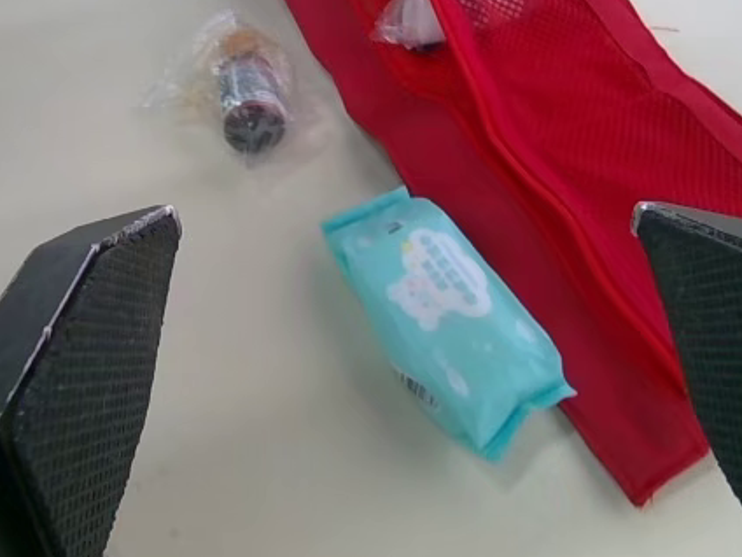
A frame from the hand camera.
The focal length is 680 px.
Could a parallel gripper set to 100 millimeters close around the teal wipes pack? Yes
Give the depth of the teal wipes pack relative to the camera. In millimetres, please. 226 millimeters
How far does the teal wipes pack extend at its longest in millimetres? 98 millimeters
